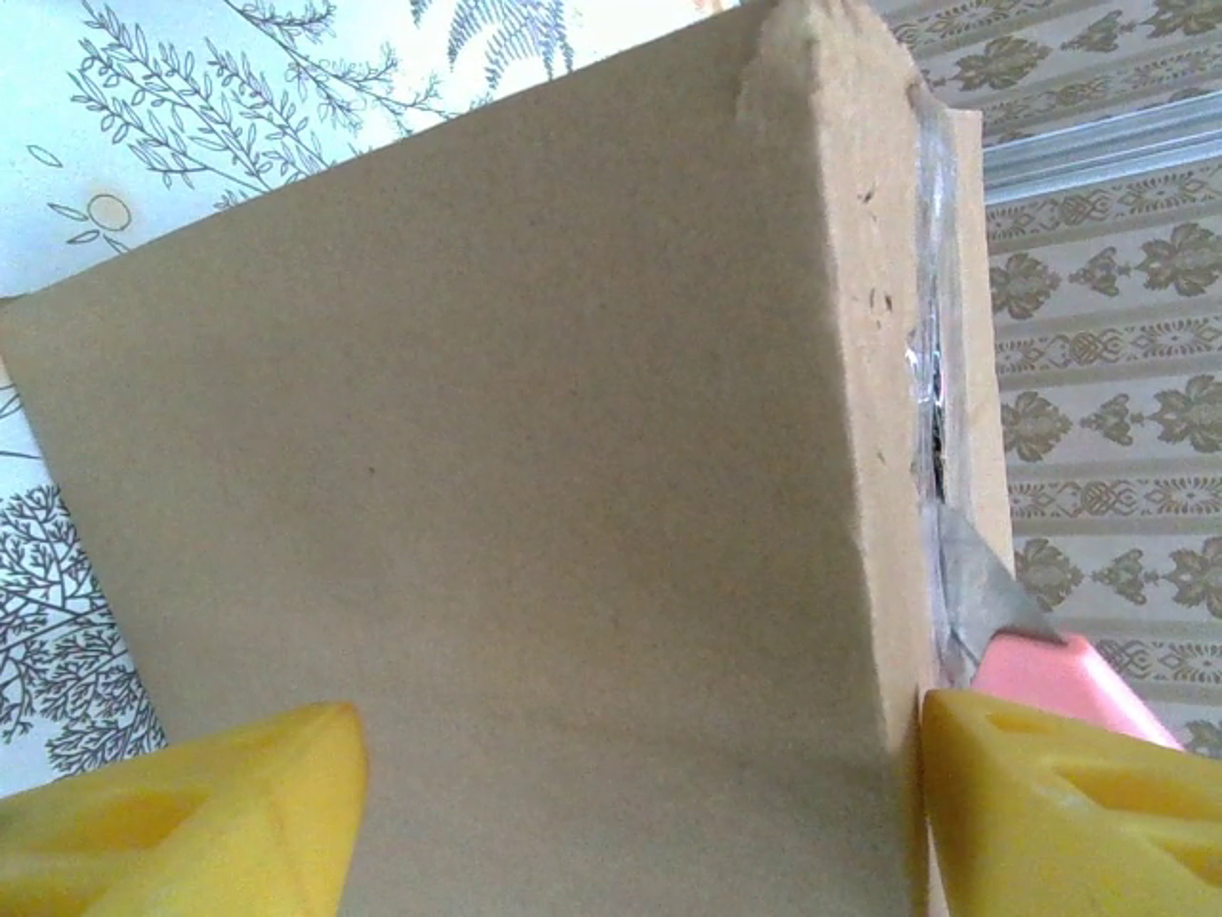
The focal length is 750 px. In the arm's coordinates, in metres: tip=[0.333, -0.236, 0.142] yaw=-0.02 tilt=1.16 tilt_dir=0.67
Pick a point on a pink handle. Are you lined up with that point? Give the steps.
Pink handle: pixel (1066, 679)
Going straight down, the gripper lands at: (631, 732)
Gap right in the image ≈ 0.064 m
Gap up in the image ≈ 0.001 m
Image right, in the arm's axes = (cos(yaw), sin(yaw)) = (cos(-0.02), sin(-0.02)) = (1.000, -0.020)
Image up, in the arm's axes = (-sin(yaw), cos(yaw)) = (0.020, 1.000)
Move = gap right × image right + gap up × image up = 0.064 × (1.000, -0.020) + 0.001 × (0.020, 1.000) = (0.064, 0.000) m
Target = tip + move = (0.333, -0.236) + (0.064, 0.000) = (0.397, -0.236) m
Distance to move = √(0.064² + 0.000²) = 0.064 m
Lined up (within 0.02 m)? 0.064 ≥ 0.02, so no
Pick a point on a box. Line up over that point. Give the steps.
Box: pixel (499, 434)
Going straight down, the gripper lands at: (631, 732)
Gap right in the image ≈ -0.016 m
Gap up in the image ≈ 0.037 m
Image right, in the arm's axes = (cos(yaw), sin(yaw)) = (cos(-0.02), sin(-0.02)) = (1.000, -0.020)
Image up, in the arm's axes = (-sin(yaw), cos(yaw)) = (0.020, 1.000)
Move = gap right × image right + gap up × image up = -0.016 × (1.000, -0.020) + 0.037 × (0.020, 1.000) = (-0.015, 0.037) m
Target = tip + move = (0.333, -0.236) + (-0.015, 0.037) = (0.318, -0.199) m
Distance to move = √((-0.015)² + 0.037²) = 0.040 m
Lined up already (within 0.02 m)? 0.040 ≥ 0.02, so no
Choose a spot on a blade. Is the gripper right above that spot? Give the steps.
Blade: pixel (986, 600)
Going straight down, the gripper lands at: (631, 732)
Gap right in the image ≈ 0.062 m
Gap up in the image ≈ 0.014 m
Image right, in the arm's axes = (cos(yaw), sin(yaw)) = (cos(-0.02), sin(-0.02)) = (1.000, -0.020)
Image up, in the arm's axes = (-sin(yaw), cos(yaw)) = (0.020, 1.000)
Move = gap right × image right + gap up × image up = 0.062 × (1.000, -0.020) + 0.014 × (0.020, 1.000) = (0.062, 0.013) m
Target = tip + move = (0.333, -0.236) + (0.062, 0.013) = (0.395, -0.223) m
Distance to move = √(0.062² + 0.013²) = 0.063 m
Lined up (within 0.02 m)? 0.063 ≥ 0.02, so no
